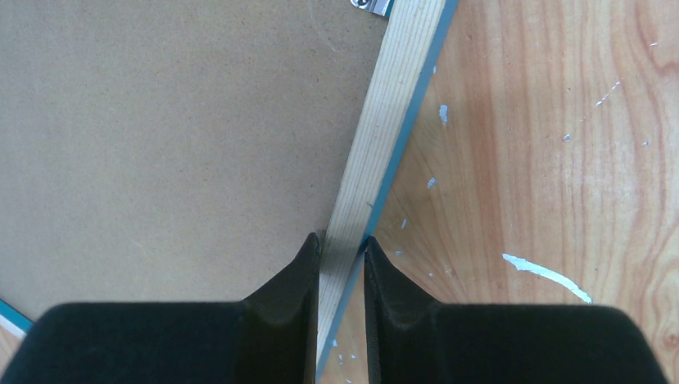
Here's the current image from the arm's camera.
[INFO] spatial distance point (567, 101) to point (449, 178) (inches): 1.7
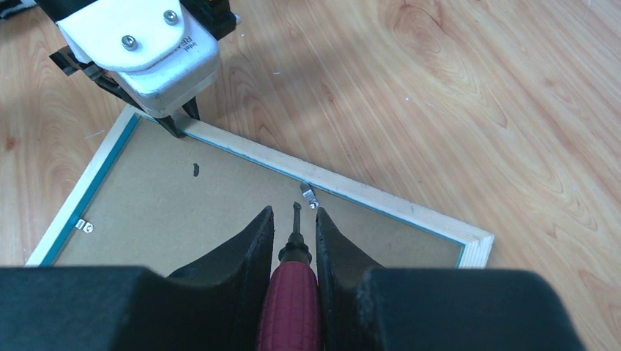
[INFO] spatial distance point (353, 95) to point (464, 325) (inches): 10.6
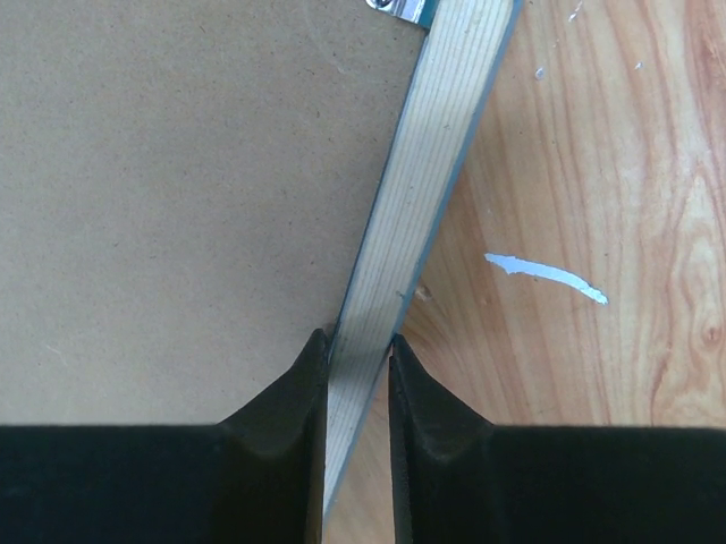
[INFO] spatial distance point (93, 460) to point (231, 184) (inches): 4.8
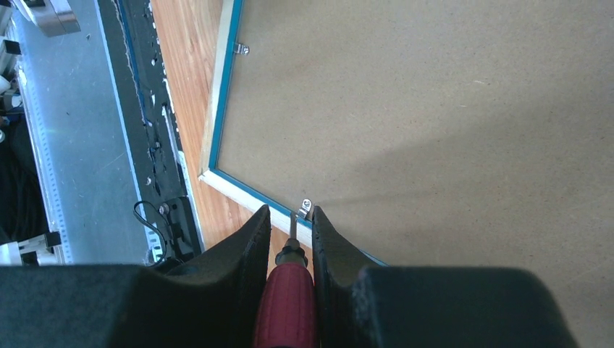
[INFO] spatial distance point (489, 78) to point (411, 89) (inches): 1.7
